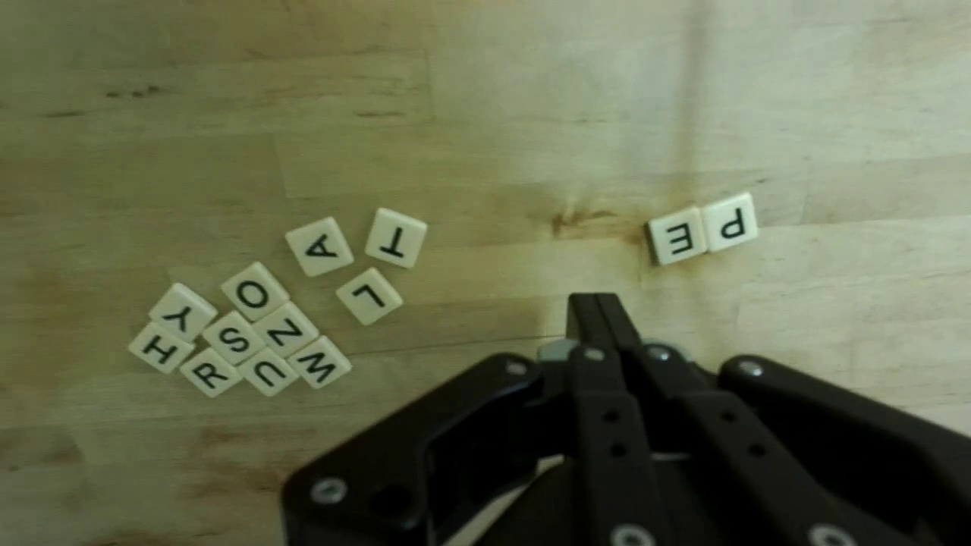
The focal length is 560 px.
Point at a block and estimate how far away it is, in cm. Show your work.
Pixel: (318, 246)
Opposite edges: (308, 223), (330, 271)
Apparent size = sqrt((330 - 308)^2 + (271 - 223)^2) = 53 px
Physical size ≈ 1.9 cm
Depth = focal length * physical size / apparent size = 560 * 1.9 / 53 = 20.1 cm
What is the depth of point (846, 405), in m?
0.107
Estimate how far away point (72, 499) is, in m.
0.257
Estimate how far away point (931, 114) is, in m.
0.194
